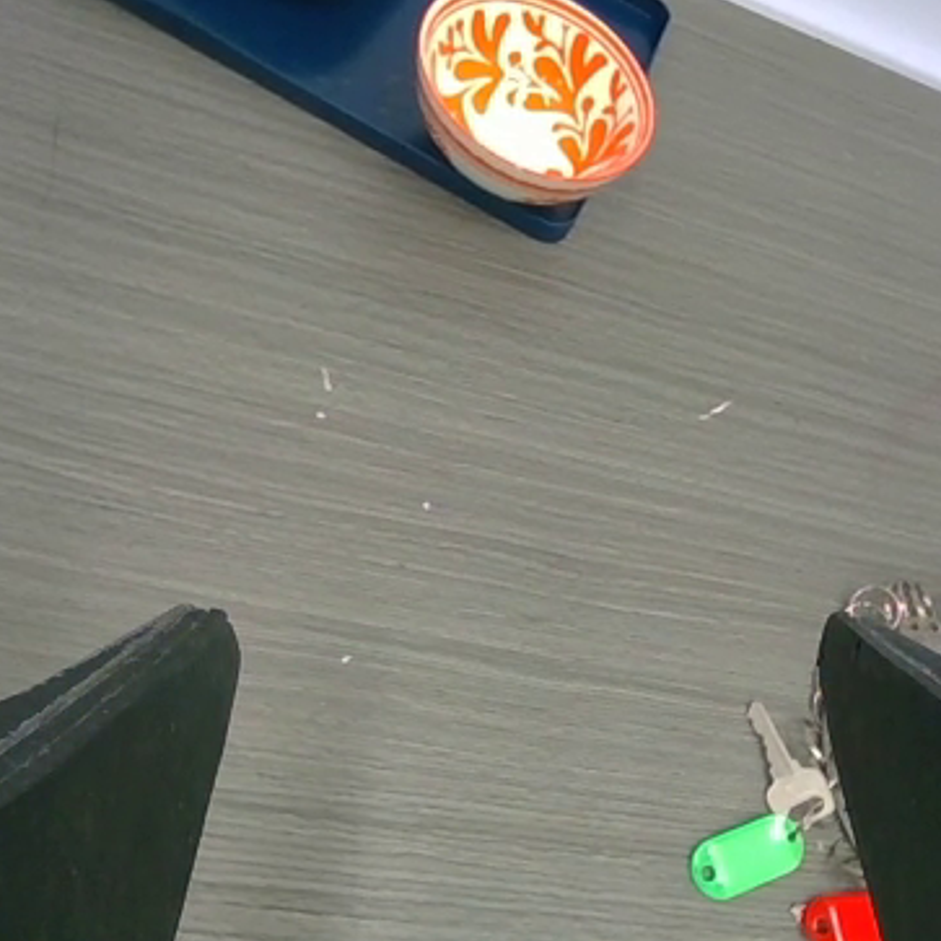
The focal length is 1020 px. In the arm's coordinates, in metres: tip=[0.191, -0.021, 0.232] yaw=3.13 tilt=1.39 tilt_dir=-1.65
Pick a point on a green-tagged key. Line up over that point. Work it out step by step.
Green-tagged key: pixel (763, 848)
Spot straight below the gripper: (288, 864)
Offset right in the image ~ 0.177 m
Offset up in the image ~ 0.015 m
Image right, in the arm's axes = (cos(yaw), sin(yaw)) = (cos(3.13), sin(3.13)) = (-1.000, 0.012)
Image up, in the arm's axes = (-sin(yaw), cos(yaw)) = (-0.012, -1.000)
Move = offset right * image right + offset up * image up = 0.177 * (-1.000, 0.012) + 0.015 * (-0.012, -1.000) = (-0.177, -0.013) m
Target = tip + move = (0.191, -0.021) + (-0.177, -0.013) = (0.014, -0.034) m
Distance to move = sqrt((-0.177)**2 + (-0.013)**2) = 0.177 m
Already lined up (within 0.02 m)? 0.177 >= 0.02, so no
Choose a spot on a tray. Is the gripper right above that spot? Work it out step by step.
Tray: pixel (330, 45)
Spot straight below the gripper: (288, 864)
Offset right in the image ~ -0.027 m (measured parallel to the ground, though from here the point appears right of the landing spot)
Offset up in the image ~ 0.378 m
Image right, in the arm's axes = (cos(yaw), sin(yaw)) = (cos(3.13), sin(3.13)) = (-1.000, 0.012)
Image up, in the arm's axes = (-sin(yaw), cos(yaw)) = (-0.012, -1.000)
Move = offset right * image right + offset up * image up = -0.027 * (-1.000, 0.012) + 0.378 * (-0.012, -1.000) = (0.022, -0.378) m
Target = tip + move = (0.191, -0.021) + (0.022, -0.378) = (0.213, -0.399) m
Distance to move = sqrt(0.022**2 + (-0.378)**2) = 0.379 m
Lined up (within 0.02 m)? 0.379 >= 0.02, so no
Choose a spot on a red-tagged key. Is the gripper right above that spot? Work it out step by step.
Red-tagged key: pixel (838, 924)
Spot straight below the gripper: (288, 864)
Offset right in the image ~ 0.205 m
Offset up in the image ~ -0.012 m
Image right, in the arm's axes = (cos(yaw), sin(yaw)) = (cos(3.13), sin(3.13)) = (-1.000, 0.012)
Image up, in the arm's axes = (-sin(yaw), cos(yaw)) = (-0.012, -1.000)
Move = offset right * image right + offset up * image up = 0.205 * (-1.000, 0.012) + (-0.012) * (-0.012, -1.000) = (-0.205, 0.014) m
Target = tip + move = (0.191, -0.021) + (-0.205, 0.014) = (-0.014, -0.007) m
Distance to move = sqrt((-0.205)**2 + 0.014**2) = 0.205 m
Lined up (within 0.02 m)? 0.205 >= 0.02, so no
